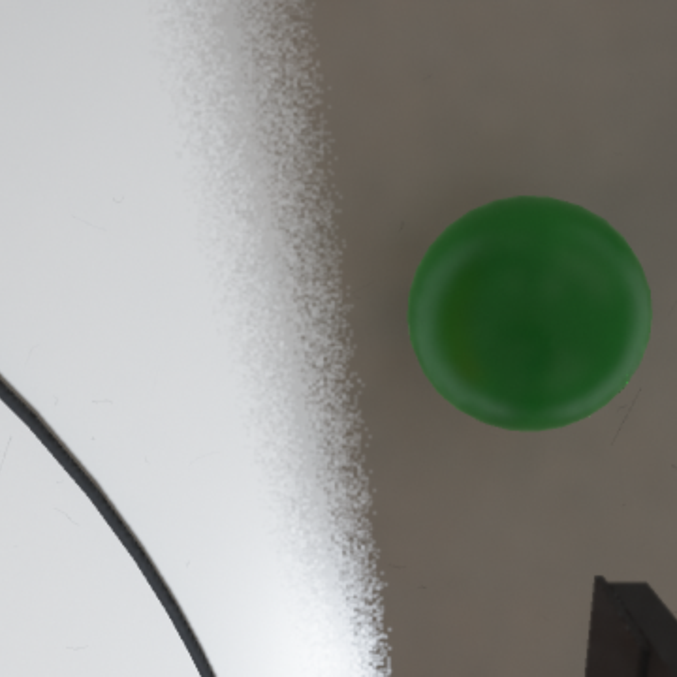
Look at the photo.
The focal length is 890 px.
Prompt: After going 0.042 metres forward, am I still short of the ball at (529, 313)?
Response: yep

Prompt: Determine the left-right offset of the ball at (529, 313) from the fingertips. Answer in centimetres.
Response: 5.1 to the right

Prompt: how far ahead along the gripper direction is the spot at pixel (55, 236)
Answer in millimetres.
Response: 147

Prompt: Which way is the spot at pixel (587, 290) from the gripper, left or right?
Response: right

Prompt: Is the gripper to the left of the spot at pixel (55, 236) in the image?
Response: nope

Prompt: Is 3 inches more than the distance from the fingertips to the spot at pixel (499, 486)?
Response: nope

